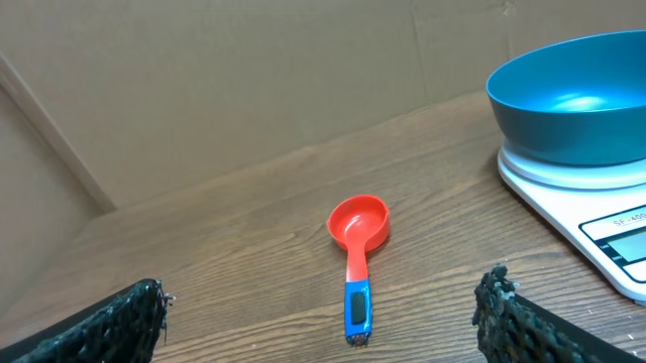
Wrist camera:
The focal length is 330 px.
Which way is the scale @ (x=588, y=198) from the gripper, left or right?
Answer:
right
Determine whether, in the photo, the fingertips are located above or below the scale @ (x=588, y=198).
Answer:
below
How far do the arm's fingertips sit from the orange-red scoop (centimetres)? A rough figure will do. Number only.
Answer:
26
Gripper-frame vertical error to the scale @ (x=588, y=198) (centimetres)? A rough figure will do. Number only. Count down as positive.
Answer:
6
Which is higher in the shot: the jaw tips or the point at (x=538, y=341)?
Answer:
the jaw tips
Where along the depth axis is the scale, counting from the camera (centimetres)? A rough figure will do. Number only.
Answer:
27
